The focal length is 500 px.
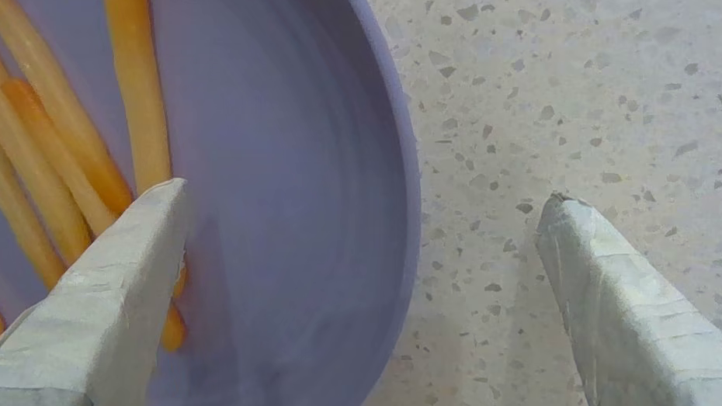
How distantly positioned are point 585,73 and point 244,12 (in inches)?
3.33

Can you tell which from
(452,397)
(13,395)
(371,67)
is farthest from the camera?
(452,397)

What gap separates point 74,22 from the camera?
137 millimetres

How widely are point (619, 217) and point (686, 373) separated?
0.208 ft

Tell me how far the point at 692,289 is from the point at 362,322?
3.44 inches

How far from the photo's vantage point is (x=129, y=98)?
135 millimetres

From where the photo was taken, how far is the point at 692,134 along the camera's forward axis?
0.126 m

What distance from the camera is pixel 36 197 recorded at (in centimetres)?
14.5

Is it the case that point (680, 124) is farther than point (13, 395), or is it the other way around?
point (680, 124)

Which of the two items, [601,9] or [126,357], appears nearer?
[126,357]

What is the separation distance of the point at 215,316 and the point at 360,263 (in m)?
0.055

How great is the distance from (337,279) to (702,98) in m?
0.100

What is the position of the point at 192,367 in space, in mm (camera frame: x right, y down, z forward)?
(-58, 57, 165)

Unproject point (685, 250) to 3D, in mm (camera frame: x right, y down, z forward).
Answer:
(83, 12, 135)

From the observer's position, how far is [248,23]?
0.130m

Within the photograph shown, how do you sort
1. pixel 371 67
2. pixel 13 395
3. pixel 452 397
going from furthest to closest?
1. pixel 452 397
2. pixel 371 67
3. pixel 13 395

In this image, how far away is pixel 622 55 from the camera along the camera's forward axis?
0.122m

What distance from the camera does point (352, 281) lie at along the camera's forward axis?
5.57 inches

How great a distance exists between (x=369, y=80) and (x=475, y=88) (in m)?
0.028

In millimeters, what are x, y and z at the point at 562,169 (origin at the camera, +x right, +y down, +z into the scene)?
(51, -8, 133)

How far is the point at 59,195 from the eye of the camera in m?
0.146

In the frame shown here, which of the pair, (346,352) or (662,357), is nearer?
(662,357)

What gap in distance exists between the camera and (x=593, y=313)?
0.332 ft
